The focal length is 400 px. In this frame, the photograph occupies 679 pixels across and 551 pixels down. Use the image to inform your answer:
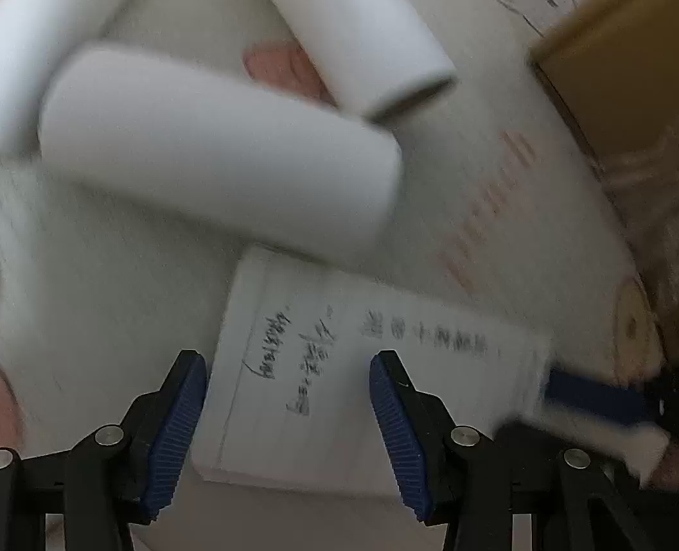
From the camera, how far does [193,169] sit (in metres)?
0.10

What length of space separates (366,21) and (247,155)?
0.06 meters

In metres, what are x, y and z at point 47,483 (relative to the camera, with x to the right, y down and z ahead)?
(-0.056, 0.043, 0.054)

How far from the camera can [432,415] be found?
8.9 centimetres

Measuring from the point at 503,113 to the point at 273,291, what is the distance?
0.468ft

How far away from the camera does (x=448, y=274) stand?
0.526 feet

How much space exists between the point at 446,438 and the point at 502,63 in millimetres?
191

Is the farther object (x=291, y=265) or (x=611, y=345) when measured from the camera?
(x=611, y=345)

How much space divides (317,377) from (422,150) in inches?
4.02

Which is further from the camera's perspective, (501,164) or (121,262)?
(501,164)

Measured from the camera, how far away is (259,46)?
0.14 meters

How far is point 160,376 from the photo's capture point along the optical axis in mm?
127

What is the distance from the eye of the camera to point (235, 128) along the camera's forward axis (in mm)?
102

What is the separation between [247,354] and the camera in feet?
0.43

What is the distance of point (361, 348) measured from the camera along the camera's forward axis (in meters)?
0.14

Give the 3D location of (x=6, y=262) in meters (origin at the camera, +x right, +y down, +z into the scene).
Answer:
(-0.124, -0.003, 0.109)

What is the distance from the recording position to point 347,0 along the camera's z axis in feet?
0.37

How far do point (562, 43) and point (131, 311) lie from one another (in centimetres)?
22.4

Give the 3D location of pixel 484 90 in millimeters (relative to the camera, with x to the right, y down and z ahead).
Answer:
(75, -91, 173)

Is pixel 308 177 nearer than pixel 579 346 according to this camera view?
Yes

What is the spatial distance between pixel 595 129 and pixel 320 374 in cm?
18.5
